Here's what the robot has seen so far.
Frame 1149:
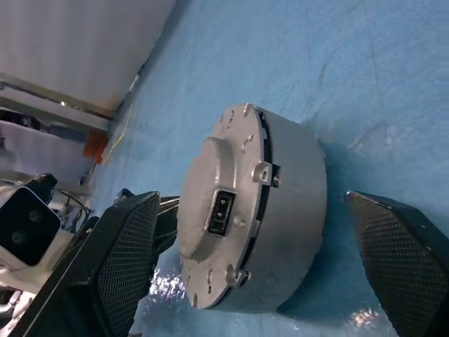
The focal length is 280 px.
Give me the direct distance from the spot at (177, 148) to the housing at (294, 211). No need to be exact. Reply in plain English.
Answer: The segment joining the spot at (177, 148) and the housing at (294, 211) has a length of 25 centimetres.
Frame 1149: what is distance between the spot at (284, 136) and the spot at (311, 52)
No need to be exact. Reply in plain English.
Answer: In the real scene, the spot at (284, 136) and the spot at (311, 52) are separated by 9 centimetres, point to point.
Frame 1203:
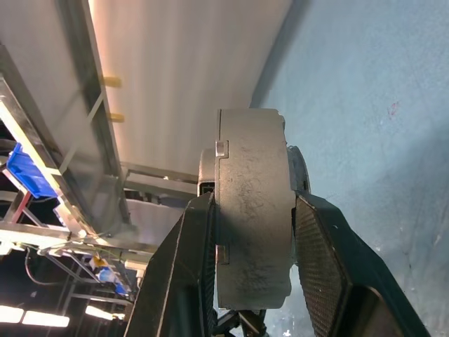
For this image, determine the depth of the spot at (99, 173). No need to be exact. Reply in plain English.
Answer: The camera depth at the spot at (99, 173) is 86 centimetres.
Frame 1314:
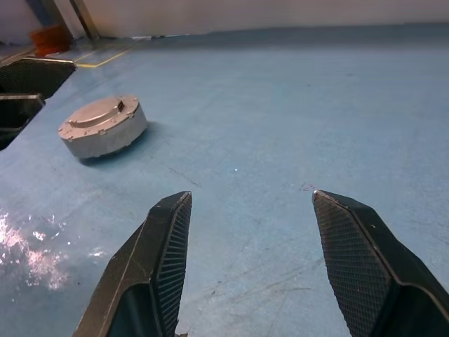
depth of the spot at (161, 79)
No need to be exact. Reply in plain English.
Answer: The depth of the spot at (161, 79) is 49 centimetres.
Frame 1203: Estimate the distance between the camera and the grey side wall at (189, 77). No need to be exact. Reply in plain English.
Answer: The distance between the lens and the grey side wall at (189, 77) is 75 centimetres.
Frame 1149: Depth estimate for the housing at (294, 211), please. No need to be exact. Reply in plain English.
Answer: The distance from the camera to the housing at (294, 211) is 10 centimetres.
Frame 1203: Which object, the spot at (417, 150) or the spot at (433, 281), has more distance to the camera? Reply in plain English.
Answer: From the camera's viewpoint, the farther of the spot at (417, 150) and the spot at (433, 281) is the spot at (417, 150).
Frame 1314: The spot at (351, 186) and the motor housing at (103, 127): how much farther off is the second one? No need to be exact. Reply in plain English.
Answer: The camera's distance to the motor housing at (103, 127) is greater than its distance to the spot at (351, 186) by 8 centimetres.
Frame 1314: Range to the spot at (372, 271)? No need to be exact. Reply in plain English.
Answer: Measured from the camera, the spot at (372, 271) is 7 centimetres away.
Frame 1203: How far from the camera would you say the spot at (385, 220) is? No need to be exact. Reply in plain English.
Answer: Looking through the camera, the spot at (385, 220) is about 19 centimetres away.
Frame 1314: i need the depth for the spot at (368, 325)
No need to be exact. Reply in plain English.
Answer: From where the picture was taken, the spot at (368, 325) is about 7 centimetres away.
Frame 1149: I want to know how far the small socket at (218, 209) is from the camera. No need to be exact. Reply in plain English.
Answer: The small socket at (218, 209) sits 11 centimetres from the camera.
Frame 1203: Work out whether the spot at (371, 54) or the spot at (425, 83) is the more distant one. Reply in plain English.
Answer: Of the spot at (371, 54) and the spot at (425, 83), the one farther from the camera is the spot at (371, 54).
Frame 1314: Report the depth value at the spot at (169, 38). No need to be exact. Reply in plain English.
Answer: From the lens, the spot at (169, 38) is about 73 centimetres away.
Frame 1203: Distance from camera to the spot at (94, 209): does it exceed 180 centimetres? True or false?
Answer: false
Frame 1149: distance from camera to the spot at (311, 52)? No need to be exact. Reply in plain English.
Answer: The spot at (311, 52) lies at roughly 17 centimetres from the camera.
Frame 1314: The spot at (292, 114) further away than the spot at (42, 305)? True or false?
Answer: true
